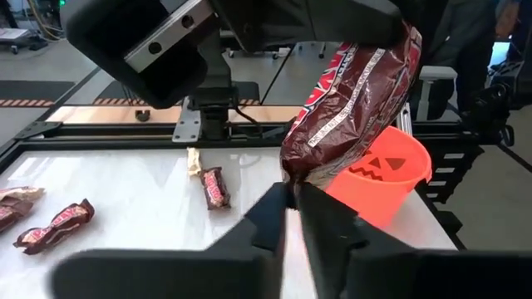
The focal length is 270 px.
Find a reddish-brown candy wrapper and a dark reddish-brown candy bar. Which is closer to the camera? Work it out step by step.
Reddish-brown candy wrapper: pixel (355, 102), depth ~ 9.7 cm
Dark reddish-brown candy bar: pixel (37, 239), depth ~ 33.9 cm
Depths: 9.7 < 33.9
Closer to the camera: reddish-brown candy wrapper
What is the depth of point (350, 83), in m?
0.099
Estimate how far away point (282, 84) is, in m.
2.759
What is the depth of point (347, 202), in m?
0.370
